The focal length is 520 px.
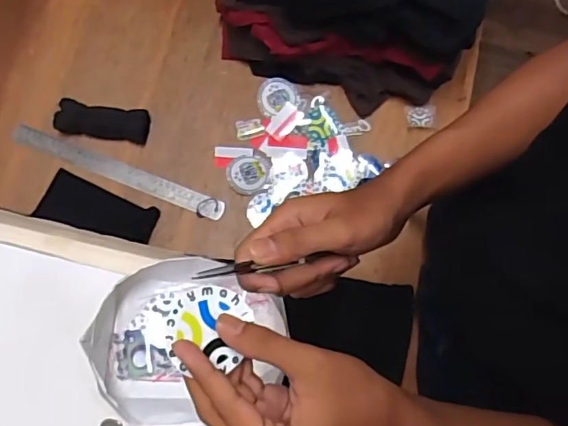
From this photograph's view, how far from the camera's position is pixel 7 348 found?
58.6cm

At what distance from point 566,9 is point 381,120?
1.323 meters

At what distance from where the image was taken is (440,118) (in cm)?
77.8

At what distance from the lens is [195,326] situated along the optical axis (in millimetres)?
326

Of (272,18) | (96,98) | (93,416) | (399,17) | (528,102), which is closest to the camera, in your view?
(528,102)

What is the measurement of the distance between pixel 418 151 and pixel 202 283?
0.300m

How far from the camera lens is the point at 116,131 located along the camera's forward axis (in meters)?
0.787

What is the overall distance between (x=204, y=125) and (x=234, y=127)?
0.147 feet

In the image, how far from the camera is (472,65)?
769 millimetres

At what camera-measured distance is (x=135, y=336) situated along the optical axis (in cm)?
56.1

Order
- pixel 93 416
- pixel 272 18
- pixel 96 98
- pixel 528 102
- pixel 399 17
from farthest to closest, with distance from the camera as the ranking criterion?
pixel 96 98
pixel 272 18
pixel 399 17
pixel 93 416
pixel 528 102

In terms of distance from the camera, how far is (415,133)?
2.525 feet

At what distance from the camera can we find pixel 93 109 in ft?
2.568

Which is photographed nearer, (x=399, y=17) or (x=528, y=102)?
(x=528, y=102)

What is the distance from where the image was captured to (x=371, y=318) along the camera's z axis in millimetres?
774

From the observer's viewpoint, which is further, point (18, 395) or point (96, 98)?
point (96, 98)

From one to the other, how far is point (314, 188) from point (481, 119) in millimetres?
366

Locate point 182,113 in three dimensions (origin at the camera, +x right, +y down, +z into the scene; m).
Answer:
(-0.149, -0.148, 0.792)

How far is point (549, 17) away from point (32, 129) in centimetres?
159.1

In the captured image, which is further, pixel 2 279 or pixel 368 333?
pixel 368 333

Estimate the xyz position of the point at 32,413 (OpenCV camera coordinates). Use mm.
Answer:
(-262, 212, 574)

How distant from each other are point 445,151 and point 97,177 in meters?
0.551

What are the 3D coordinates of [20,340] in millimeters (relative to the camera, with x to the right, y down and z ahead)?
(-279, 137, 586)
